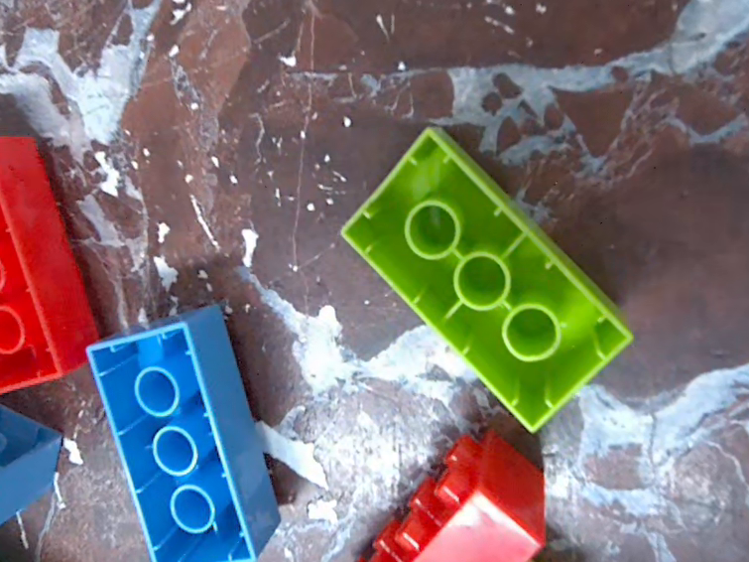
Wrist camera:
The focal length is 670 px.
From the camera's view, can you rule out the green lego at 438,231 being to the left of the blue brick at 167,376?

Yes.

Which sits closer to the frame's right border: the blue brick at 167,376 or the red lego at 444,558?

The red lego.

